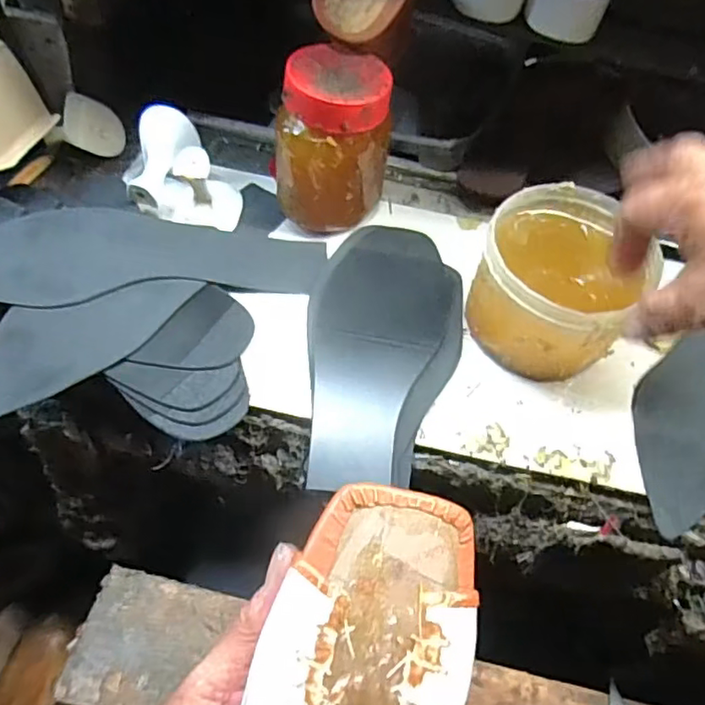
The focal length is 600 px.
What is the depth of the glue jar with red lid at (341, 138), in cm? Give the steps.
Edge pixels: (343, 49), (318, 234)
True span ≈ 13.1 cm
Span in the image = √((343 - 318)² + (234 - 49)²) = 187 px
Distance = focal length × true span / span in the image = 600 × 13.1 / 187 = 42.0 cm
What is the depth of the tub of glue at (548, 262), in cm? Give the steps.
Edge pixels: (558, 182), (558, 381)
True span ≈ 13.0 cm
Span in the image = 381 - 182 = 199 px
Distance = focal length × true span / span in the image = 600 × 13.0 / 199 = 39.2 cm
